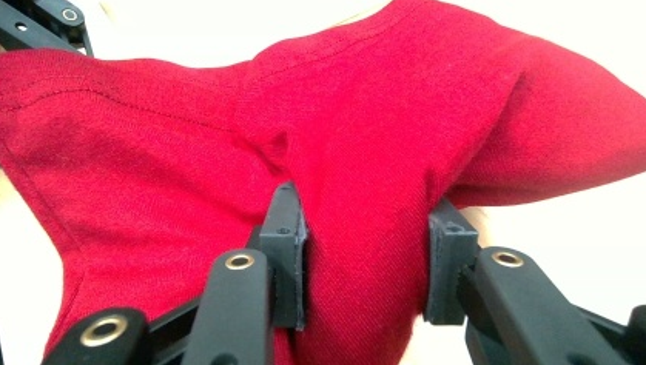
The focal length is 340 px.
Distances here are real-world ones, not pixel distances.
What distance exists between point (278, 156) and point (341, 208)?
4.3 cm

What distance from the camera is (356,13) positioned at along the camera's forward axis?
0.967 feet

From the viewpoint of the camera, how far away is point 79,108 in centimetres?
9.5

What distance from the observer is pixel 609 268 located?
0.17 m

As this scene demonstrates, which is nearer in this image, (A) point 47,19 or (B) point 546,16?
(A) point 47,19

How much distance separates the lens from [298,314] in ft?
0.26

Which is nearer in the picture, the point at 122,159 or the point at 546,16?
the point at 122,159

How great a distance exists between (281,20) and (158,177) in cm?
21.8

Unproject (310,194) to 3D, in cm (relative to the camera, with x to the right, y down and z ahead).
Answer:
(-0.3, 0.3, 9.3)

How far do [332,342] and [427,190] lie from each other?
0.04 metres

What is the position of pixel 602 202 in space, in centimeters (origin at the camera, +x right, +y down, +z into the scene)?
(16.0, 1.1, 19.0)

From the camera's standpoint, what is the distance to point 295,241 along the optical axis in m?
0.07

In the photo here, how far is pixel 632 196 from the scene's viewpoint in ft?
0.63

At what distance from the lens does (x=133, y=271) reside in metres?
0.10

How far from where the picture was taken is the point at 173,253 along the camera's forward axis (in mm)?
101

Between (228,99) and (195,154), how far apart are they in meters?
0.04

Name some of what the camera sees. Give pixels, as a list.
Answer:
- red cloth (367, 136)

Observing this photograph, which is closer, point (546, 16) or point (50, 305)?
point (50, 305)
